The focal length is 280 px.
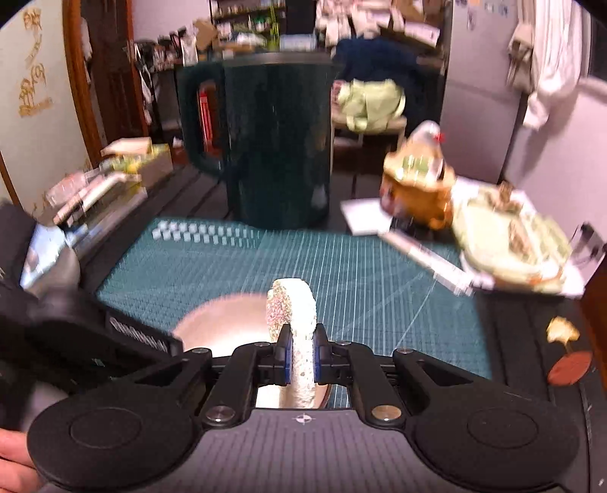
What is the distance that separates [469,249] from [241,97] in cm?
32.4

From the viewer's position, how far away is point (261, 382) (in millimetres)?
88

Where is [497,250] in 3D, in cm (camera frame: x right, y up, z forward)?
(24.9, 1.8, 30.4)

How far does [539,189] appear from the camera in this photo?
108.3 centimetres

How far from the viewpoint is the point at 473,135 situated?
130.5cm

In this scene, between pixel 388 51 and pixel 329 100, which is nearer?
pixel 329 100

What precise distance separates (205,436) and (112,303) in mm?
303

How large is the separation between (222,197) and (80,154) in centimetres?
162.5

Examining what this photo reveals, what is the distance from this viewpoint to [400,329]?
25.4 cm

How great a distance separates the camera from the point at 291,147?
0.305m

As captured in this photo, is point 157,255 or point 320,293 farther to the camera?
point 157,255

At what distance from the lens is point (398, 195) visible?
353mm

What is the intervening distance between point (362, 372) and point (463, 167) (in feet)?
5.847

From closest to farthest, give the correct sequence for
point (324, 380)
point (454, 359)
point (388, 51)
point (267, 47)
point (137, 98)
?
point (324, 380) → point (454, 359) → point (388, 51) → point (267, 47) → point (137, 98)

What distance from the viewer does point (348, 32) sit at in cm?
107.9

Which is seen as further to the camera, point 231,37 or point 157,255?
point 231,37

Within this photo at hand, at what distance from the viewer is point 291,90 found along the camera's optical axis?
0.261 m

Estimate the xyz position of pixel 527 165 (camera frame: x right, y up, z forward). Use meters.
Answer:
(1.280, 0.570, 1.171)

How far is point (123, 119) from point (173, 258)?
7.695 feet

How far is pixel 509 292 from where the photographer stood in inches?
11.03

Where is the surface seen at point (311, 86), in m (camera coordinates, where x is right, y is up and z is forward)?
(0.008, 0.195, 0.264)

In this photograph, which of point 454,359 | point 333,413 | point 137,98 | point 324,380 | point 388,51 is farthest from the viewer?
point 137,98

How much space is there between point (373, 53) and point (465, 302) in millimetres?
1195
